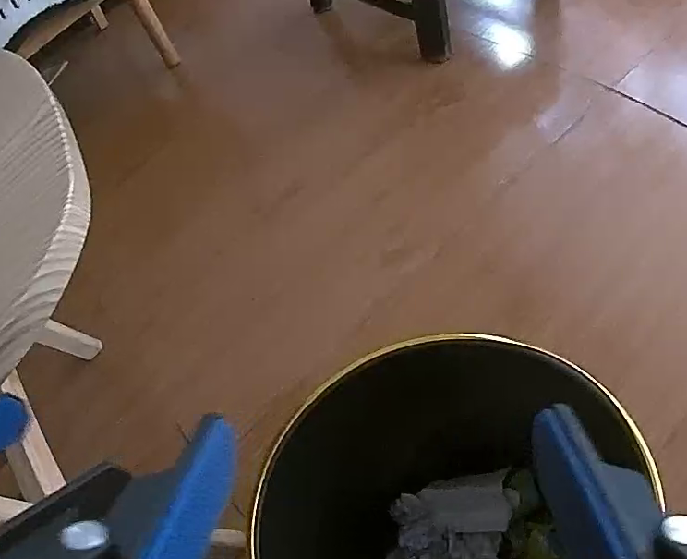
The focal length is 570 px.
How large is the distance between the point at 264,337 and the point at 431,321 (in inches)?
8.46

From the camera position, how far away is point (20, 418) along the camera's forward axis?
18.0 cm

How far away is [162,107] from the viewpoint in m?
1.125

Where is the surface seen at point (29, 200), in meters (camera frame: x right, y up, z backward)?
(-0.162, 0.040, -0.258)

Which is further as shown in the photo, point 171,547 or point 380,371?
point 380,371

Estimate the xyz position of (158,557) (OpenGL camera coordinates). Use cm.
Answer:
(-2.8, -4.0, -7.2)

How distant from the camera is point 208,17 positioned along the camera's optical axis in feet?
4.384

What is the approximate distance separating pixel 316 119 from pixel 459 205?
32.9 cm

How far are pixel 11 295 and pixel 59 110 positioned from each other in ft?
0.503

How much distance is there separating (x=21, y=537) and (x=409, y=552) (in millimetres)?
427

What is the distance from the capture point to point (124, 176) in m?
1.023

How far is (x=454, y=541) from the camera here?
1.476 feet

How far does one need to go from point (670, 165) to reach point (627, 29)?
1.178 feet

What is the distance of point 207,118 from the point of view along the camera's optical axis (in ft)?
3.432

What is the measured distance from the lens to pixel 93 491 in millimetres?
123

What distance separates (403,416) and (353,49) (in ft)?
2.718

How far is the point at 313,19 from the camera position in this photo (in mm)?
1154

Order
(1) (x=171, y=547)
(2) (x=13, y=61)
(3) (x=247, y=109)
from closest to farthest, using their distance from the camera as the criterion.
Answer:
(1) (x=171, y=547)
(2) (x=13, y=61)
(3) (x=247, y=109)

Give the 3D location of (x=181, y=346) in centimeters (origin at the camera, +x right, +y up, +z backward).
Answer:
(-22.3, -9.2, -75.3)

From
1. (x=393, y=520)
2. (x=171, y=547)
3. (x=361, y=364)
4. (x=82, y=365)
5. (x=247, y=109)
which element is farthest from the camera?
(x=247, y=109)

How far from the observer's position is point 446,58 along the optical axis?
36.96 inches

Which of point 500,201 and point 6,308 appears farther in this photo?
point 500,201

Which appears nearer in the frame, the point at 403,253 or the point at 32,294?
the point at 32,294
